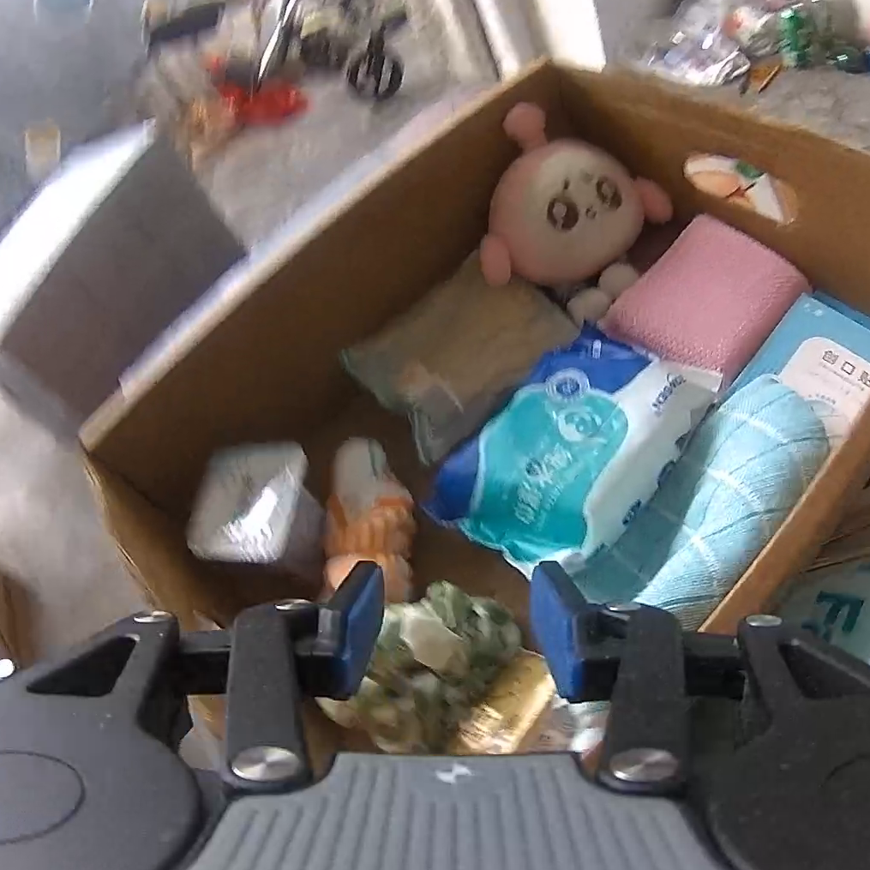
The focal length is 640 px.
Input: Ranking the blue wipes pack and the pink plush doll by distance from the camera, which comes out farther?
A) the pink plush doll
B) the blue wipes pack
Output: A
Input: Figure out the length of the blue wipes pack.
A) 2.6 centimetres
B) 12.4 centimetres
C) 26.8 centimetres
D) 5.7 centimetres
Output: B
